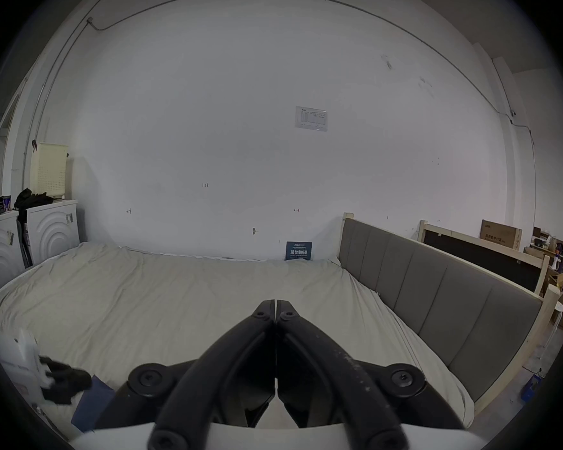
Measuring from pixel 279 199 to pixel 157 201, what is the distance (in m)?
0.848

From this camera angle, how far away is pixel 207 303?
0.614 m

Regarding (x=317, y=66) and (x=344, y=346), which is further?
(x=317, y=66)

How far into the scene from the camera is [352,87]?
1067mm

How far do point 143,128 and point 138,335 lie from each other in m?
1.311

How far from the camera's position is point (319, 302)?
2.240 ft

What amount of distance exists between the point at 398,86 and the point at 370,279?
164.2cm

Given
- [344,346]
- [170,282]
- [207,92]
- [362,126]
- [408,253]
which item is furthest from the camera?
[362,126]

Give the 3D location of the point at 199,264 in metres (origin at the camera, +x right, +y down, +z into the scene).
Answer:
(-0.477, 0.229, 0.979)

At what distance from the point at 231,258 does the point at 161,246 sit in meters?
0.533

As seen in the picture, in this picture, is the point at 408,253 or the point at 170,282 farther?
the point at 170,282

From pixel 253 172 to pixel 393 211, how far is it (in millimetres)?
1099

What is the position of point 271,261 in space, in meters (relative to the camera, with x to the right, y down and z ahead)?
(-0.062, 0.231, 1.146)

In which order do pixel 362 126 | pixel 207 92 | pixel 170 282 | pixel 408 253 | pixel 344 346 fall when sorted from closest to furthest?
pixel 344 346 → pixel 408 253 → pixel 170 282 → pixel 207 92 → pixel 362 126

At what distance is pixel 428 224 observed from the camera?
1338 millimetres

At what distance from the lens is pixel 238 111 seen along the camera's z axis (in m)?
1.027

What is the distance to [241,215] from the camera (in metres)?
1.156

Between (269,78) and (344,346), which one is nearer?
(344,346)

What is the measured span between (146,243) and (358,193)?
5.223 feet

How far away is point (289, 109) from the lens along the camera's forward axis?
3.488ft

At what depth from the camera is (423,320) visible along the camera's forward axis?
0.403 meters

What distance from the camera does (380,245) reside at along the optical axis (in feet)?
2.379

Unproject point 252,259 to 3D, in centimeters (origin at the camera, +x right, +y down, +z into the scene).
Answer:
(-19.4, 23.3, 121.3)
